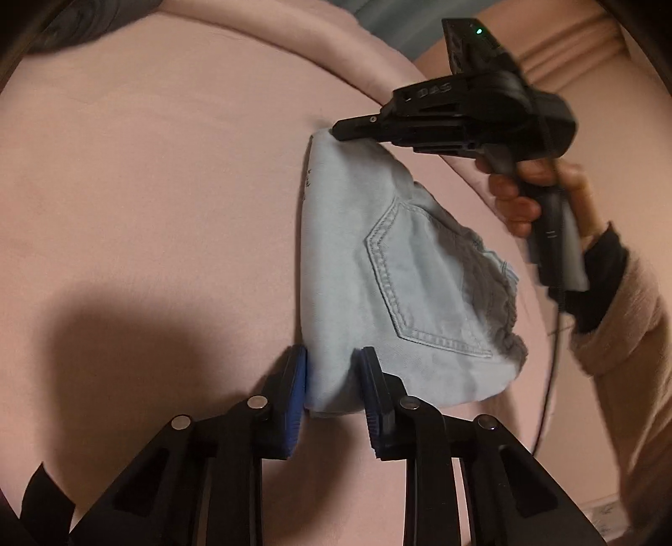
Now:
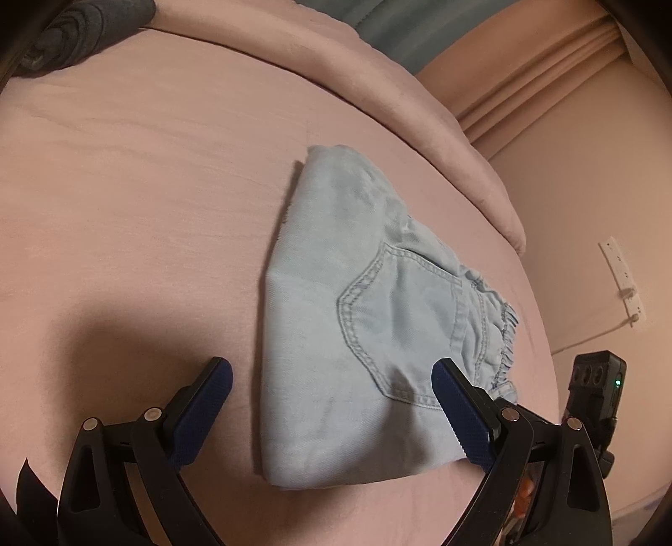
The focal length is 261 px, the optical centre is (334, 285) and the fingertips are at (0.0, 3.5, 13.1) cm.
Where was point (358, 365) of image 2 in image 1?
[386, 301]
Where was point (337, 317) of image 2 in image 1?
[367, 255]
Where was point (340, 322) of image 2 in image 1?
[371, 259]
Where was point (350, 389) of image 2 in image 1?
[382, 324]
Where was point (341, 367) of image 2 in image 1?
[372, 302]
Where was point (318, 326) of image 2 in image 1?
[350, 267]
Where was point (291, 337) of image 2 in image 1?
[328, 274]
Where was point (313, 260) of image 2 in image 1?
[339, 214]
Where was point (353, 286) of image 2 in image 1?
[376, 228]
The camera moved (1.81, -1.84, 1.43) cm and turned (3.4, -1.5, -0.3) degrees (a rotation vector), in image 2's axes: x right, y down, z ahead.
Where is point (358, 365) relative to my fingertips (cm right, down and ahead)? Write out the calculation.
In image 1: (386, 301)
Lens distortion: small
Corrected for the turn = (386, 301) rotated by (-3.4, 1.5, 0.3) degrees = (393, 317)
Disparity in y = 317 − 365 = -48 px
Pixels from centre = 317 − 285 = 32 px
Depth = (focal length × move down − pixels from centre × move ahead) / disparity = (261 × (-1.84) − 32 × 1.43) / (-48) = (-480.24 − 45.76) / (-48) = -526 / (-48) = 11.0 cm
Right of the camera ≈ 1.1 cm
Down from the camera ≈ 3.5 cm
From the fingertips = (right, down, depth) − fingertips = (1.1, 3.5, 11.0) − (0.0, 3.5, 13.1) = (1.1, 0.0, -2.1) cm
Would the fingertips close on that exact spot? yes
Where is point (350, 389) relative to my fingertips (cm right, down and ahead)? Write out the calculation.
In image 1: (382, 324)
Lens distortion: too large to triangulate
Depth ≈ 11.1 cm
Right of the camera ≈ 0.7 cm
Down from the camera ≈ 4.7 cm
From the fingertips = (right, down, depth) − fingertips = (0.7, 4.7, 11.1) − (0.0, 3.5, 13.1) = (0.7, 1.2, -2.0) cm
Would the fingertips close on that exact spot? yes
